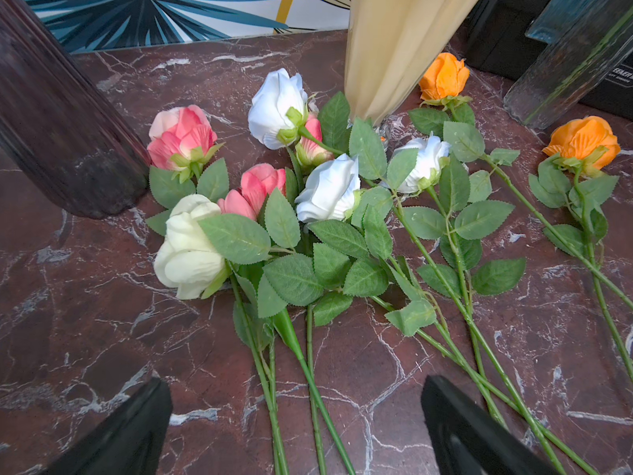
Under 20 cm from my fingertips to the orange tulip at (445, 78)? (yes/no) No.
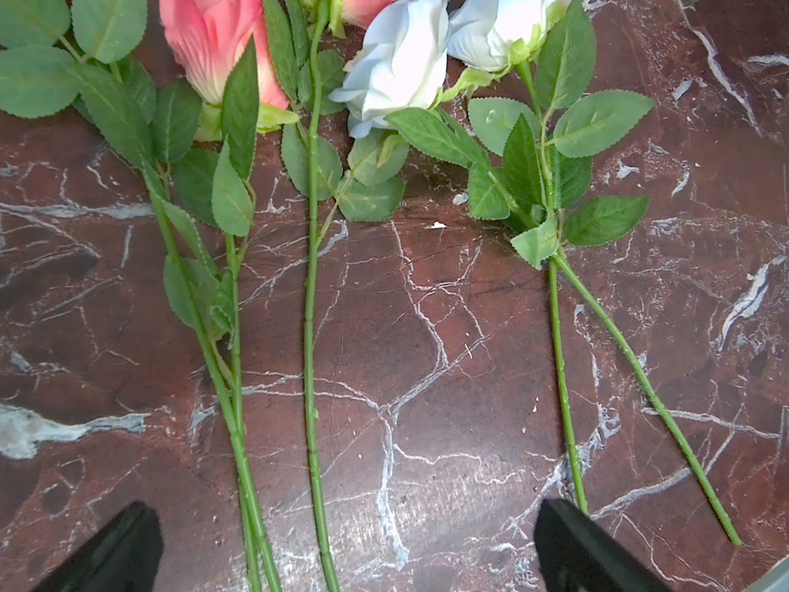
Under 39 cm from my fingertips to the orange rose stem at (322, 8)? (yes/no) Yes.
